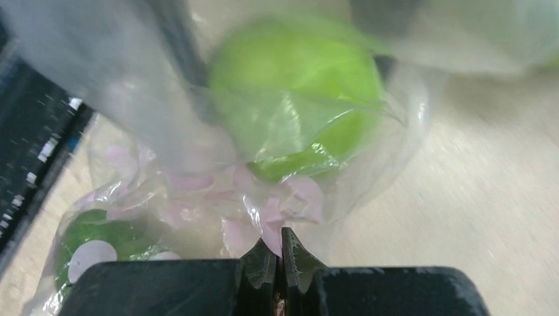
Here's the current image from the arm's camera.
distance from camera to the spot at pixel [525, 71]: 20.0cm
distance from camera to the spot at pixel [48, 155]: 21.4cm
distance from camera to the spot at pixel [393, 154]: 19.8cm
